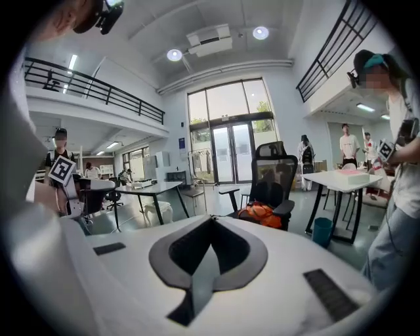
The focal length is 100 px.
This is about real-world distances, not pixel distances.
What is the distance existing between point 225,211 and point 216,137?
3.060 metres

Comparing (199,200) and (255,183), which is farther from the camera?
(199,200)

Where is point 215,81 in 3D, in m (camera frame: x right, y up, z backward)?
(0.188, 3.824, -3.656)

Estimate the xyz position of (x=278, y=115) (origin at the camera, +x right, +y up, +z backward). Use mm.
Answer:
(2502, 1897, -3046)

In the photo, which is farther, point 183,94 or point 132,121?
point 183,94

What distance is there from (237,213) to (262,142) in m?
3.472

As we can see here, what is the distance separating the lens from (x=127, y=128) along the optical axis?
2.609 meters

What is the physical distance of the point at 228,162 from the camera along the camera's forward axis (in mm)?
4055

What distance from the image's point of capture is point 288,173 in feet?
2.508

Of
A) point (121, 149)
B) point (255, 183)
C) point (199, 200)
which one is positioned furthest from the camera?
point (121, 149)

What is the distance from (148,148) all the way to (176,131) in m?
2.045

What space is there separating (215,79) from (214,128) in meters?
2.296

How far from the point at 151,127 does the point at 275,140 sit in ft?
16.329

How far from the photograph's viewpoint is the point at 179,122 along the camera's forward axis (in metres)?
4.243

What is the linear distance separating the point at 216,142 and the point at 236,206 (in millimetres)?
3401

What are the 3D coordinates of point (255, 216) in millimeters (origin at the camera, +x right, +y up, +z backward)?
(356, -404, -698)

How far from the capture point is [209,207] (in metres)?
2.198

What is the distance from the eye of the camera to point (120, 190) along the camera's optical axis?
1276mm

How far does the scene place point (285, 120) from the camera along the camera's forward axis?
2.978 meters

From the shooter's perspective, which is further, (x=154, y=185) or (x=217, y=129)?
(x=217, y=129)

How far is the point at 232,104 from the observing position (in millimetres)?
3818

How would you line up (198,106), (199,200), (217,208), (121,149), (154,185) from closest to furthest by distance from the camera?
(154,185)
(217,208)
(199,200)
(198,106)
(121,149)

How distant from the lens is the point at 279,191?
0.827 meters
